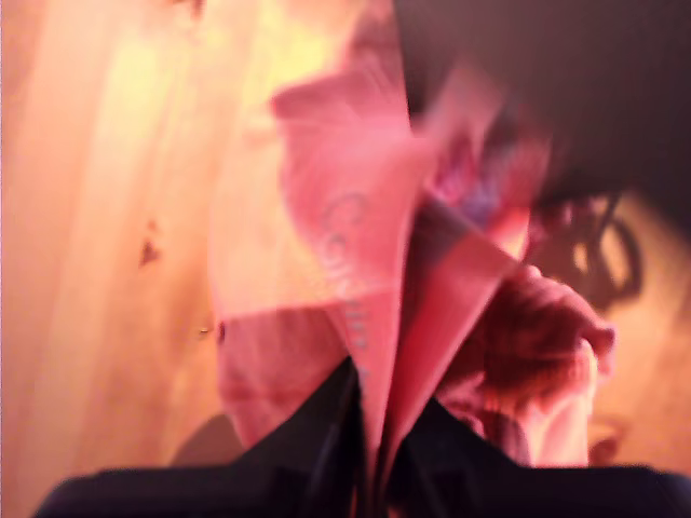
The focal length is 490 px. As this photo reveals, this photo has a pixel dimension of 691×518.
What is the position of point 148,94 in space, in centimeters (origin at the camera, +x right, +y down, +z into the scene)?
(-11.7, -9.7, 27.4)

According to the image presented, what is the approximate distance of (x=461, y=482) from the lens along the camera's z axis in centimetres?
6.0

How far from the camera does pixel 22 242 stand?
0.292m

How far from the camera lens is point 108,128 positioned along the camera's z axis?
279 mm

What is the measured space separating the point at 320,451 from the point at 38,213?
0.282 meters

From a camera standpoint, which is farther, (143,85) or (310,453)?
(143,85)

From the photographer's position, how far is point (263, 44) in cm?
26.2

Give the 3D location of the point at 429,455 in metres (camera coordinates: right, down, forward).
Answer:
(0.012, 0.032, 0.082)

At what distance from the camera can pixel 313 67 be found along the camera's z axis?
0.258 meters

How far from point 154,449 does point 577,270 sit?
255 mm

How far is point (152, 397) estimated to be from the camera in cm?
28.6

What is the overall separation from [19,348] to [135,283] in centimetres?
8.8

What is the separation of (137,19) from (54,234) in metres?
0.132

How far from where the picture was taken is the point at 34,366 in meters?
0.297

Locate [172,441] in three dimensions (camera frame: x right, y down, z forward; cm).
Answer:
(-10.8, 10.1, 28.6)

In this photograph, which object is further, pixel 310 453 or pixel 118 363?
pixel 118 363

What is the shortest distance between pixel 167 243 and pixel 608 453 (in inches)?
10.23

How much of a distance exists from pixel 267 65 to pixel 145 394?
19.9 centimetres

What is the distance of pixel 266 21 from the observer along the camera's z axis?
0.855 ft

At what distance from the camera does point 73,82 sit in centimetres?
28.0

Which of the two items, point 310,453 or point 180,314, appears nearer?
point 310,453
